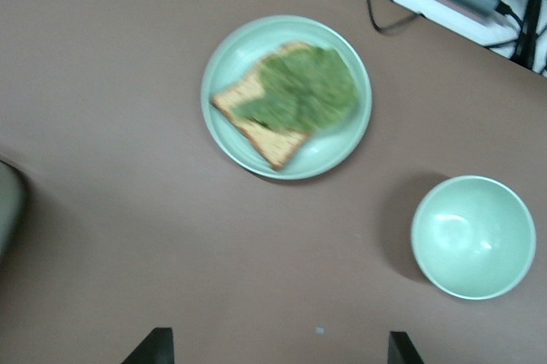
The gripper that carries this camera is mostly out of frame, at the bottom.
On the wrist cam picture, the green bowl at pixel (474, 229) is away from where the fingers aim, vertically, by 1.7cm up.
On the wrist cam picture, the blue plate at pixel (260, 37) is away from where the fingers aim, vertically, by 25.4cm up.
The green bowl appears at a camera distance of 43.7cm.
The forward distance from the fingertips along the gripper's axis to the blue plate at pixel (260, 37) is 30.9cm.
